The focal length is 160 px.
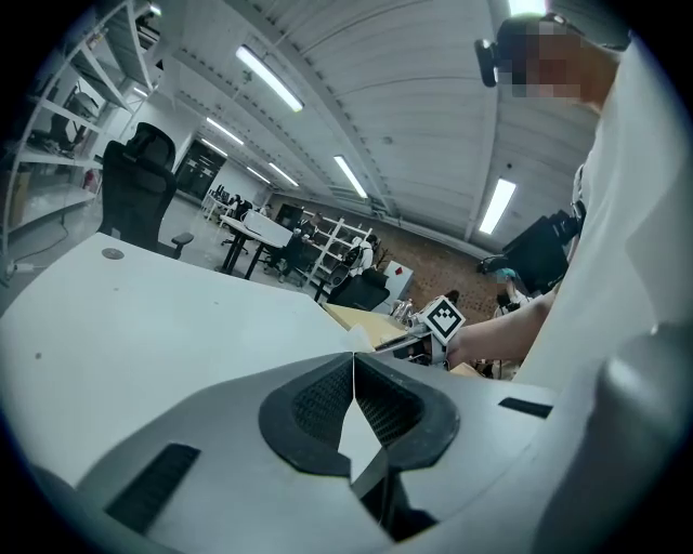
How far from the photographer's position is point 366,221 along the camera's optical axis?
4556mm

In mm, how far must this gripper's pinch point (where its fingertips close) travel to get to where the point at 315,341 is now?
361

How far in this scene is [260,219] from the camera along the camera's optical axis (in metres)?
1.977

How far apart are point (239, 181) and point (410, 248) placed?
593.5cm

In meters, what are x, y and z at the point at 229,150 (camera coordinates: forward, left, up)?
(3.897, 4.053, 4.144)

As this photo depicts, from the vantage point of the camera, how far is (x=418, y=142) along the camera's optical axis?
1771 mm

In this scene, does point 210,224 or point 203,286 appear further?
point 210,224

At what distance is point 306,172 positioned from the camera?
14.117ft

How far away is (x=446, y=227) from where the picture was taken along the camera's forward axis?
11.332ft

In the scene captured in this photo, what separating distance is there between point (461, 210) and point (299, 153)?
3.853m

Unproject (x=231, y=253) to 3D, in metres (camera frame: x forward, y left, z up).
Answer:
(2.141, 1.807, 0.324)

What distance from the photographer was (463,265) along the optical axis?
3.248 metres

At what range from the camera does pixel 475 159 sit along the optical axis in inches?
58.22

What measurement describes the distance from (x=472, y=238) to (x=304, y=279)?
419.3cm

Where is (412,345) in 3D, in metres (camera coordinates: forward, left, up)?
(0.268, -0.108, -0.126)

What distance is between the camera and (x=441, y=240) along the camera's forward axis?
3424 millimetres

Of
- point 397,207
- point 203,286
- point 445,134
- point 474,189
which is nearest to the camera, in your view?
point 203,286

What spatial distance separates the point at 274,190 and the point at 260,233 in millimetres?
4410

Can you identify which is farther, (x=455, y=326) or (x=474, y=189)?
(x=474, y=189)

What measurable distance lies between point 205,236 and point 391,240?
14.567ft

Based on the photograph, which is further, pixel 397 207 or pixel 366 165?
pixel 397 207

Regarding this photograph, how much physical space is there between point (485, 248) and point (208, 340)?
14.702 feet

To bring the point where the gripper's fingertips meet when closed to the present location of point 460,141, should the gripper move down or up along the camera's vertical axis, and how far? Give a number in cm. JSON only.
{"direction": "up", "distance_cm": 163.6}

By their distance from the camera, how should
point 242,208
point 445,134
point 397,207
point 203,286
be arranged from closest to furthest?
1. point 203,286
2. point 445,134
3. point 242,208
4. point 397,207

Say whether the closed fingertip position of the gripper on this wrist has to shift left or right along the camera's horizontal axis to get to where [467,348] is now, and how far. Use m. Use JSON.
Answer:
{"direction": "right", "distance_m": 0.207}

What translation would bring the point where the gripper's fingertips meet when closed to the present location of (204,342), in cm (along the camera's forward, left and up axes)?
(9.6, 25.2, -5.9)

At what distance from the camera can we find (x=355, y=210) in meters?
4.676
